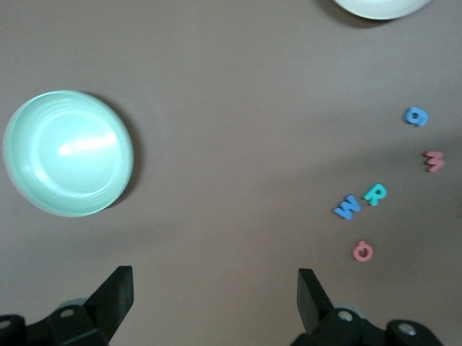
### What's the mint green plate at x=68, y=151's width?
The span of the mint green plate at x=68, y=151 from edge to edge is 20.5 cm.

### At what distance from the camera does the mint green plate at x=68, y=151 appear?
The distance from the camera to the mint green plate at x=68, y=151 is 45.8 cm.

